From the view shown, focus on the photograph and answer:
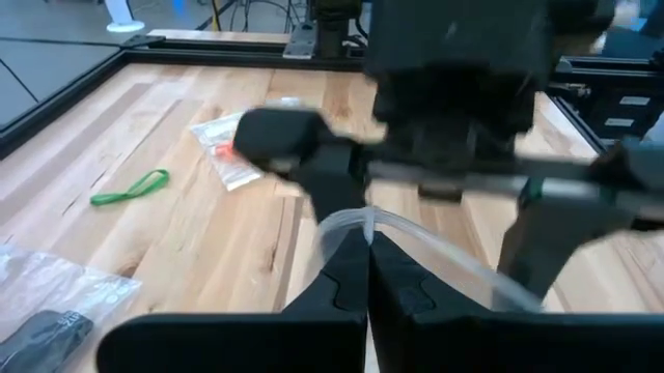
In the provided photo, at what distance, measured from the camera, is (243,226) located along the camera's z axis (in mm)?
324

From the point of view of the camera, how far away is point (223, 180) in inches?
14.63

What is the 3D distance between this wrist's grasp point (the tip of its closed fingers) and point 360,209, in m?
0.038

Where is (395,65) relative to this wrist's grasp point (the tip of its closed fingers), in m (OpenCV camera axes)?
(0.010, -0.060, 0.001)

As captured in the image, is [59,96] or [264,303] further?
[59,96]

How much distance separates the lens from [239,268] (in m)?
0.288

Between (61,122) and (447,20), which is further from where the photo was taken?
(61,122)

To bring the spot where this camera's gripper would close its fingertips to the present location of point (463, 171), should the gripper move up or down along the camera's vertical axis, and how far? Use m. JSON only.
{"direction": "up", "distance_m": 0.027}

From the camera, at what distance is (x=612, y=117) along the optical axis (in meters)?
0.608

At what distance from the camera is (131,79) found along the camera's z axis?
1.847 ft

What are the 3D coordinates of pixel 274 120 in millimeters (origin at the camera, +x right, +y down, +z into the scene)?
(-28, -32, 153)

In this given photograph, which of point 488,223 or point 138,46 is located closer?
point 488,223

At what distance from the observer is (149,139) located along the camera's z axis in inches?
16.98

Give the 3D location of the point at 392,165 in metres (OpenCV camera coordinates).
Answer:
(0.026, -0.011, 0.154)

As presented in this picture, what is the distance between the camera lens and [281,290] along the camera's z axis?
0.273 metres

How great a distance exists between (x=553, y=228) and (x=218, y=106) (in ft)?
1.555

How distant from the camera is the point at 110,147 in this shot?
0.416 metres

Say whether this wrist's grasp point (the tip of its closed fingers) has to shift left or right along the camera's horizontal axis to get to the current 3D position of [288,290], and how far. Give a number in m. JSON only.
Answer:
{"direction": "left", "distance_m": 0.047}

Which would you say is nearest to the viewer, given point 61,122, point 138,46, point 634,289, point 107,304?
point 107,304

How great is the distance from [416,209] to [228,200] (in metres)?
0.195

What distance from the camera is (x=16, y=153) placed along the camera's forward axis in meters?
0.404

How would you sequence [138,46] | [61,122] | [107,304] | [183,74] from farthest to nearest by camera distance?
[138,46], [183,74], [61,122], [107,304]

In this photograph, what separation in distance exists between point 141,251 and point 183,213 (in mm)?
52

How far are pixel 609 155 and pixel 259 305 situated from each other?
23.6cm

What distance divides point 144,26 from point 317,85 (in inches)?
131.12

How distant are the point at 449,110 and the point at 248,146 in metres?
0.088

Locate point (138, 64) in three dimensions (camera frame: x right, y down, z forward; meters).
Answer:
(-0.359, -0.229, 0.608)
